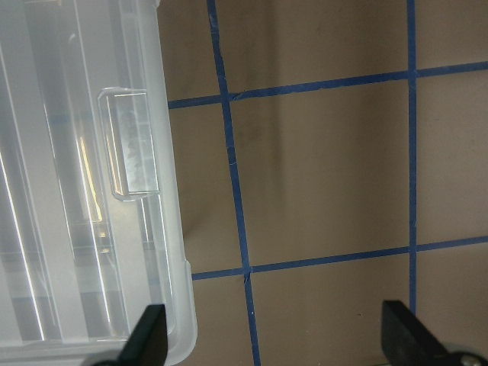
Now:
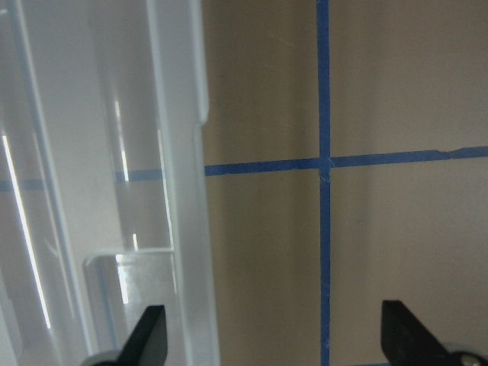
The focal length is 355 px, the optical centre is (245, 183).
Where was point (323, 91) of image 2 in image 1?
[410, 20]
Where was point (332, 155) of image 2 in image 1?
[417, 68]
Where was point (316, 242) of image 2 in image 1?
[405, 138]
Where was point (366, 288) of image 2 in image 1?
[443, 175]
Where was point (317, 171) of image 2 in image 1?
[406, 81]
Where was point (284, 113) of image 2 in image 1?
[383, 38]
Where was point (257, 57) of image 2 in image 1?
out of view
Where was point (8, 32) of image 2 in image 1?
out of view
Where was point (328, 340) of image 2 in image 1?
[415, 221]
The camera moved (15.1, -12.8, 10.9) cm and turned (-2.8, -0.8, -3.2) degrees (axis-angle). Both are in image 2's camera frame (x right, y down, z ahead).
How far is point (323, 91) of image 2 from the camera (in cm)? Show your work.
In image 1: (410, 20)
Lens distortion: small
Without the rotation = (410, 20) rotated by (2.8, 0.8, 3.2) degrees = (430, 7)
Disparity in x = 430 - 323 = 107 px
Pixels from centre = 430 - 245 = 185 px
Depth = (focal length × move right - pixels from centre × move ahead) / disparity = (355 × 15.1 - 185 × 10.9) / 107 = (5360.5 - 2016.5) / 107 = 3344 / 107 = 31.3 cm
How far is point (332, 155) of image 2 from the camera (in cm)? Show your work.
In image 1: (417, 68)
Lens distortion: small
Without the rotation = (417, 68) rotated by (2.8, 0.8, 3.2) degrees = (433, 58)
Disparity in x = 433 - 332 = 101 px
Pixels from centre = 433 - 245 = 188 px
Depth = (focal length × move right - pixels from centre × move ahead) / disparity = (355 × 15.1 - 188 × 10.9) / 101 = (5360.5 - 2049.2) / 101 = 3311.3 / 101 = 32.8 cm
